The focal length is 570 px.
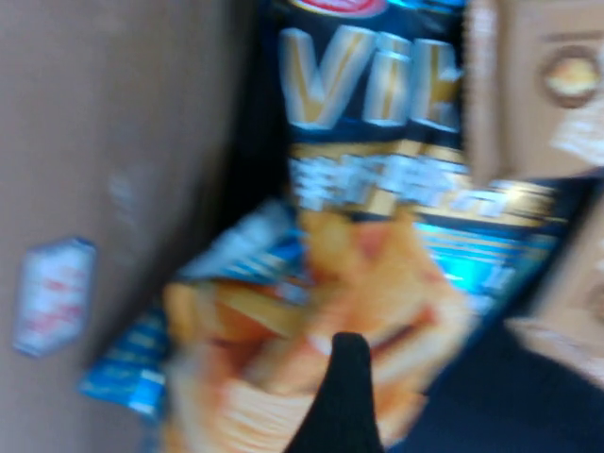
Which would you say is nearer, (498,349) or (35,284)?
(35,284)

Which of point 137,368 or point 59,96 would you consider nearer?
point 59,96

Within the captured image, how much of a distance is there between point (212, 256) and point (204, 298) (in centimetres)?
1.7

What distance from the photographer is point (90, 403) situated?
20.5 cm

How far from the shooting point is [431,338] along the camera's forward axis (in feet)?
0.661

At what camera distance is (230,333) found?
0.197m

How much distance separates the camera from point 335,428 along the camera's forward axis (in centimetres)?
7.7

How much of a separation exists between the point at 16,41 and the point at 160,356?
124mm

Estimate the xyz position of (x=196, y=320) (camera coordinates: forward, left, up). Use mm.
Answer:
(200, 36, -30)

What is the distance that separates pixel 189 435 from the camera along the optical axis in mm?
199

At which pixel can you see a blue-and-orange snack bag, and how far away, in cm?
(377,275), 19.3 cm

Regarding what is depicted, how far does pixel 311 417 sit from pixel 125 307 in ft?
0.449

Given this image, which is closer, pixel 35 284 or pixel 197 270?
pixel 35 284

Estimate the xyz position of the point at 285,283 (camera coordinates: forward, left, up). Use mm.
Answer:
(203, 5, -18)

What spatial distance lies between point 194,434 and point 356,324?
2.68 inches

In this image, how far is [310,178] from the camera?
19.3 centimetres

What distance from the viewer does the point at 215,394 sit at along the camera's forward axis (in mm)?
194

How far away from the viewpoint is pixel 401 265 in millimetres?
194
